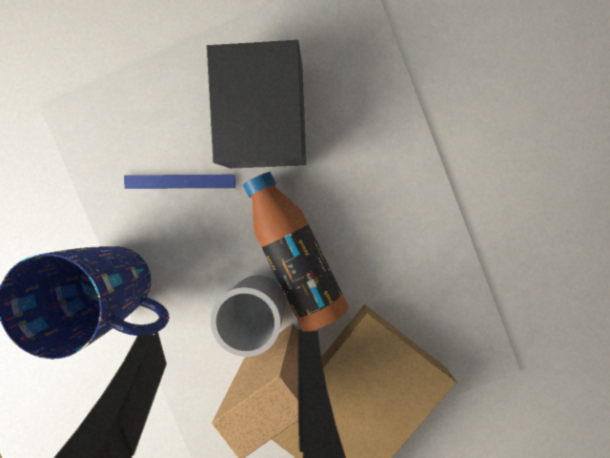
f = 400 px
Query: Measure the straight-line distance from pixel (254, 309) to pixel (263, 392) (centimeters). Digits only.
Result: 12
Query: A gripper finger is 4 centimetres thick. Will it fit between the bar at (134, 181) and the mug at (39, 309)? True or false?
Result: true
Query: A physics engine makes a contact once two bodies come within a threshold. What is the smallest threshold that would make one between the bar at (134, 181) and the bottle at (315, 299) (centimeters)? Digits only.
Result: 2
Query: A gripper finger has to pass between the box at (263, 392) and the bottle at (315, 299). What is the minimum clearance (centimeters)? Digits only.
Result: 1
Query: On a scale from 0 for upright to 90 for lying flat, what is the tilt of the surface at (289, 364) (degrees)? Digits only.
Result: 0
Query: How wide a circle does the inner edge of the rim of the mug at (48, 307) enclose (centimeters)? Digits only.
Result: 8
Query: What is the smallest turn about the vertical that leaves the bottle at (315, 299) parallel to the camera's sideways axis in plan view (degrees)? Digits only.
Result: 64
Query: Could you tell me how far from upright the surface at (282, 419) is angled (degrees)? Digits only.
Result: 90
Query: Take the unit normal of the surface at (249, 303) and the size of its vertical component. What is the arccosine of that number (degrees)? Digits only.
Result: 0
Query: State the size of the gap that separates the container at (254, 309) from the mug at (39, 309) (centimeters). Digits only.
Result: 5
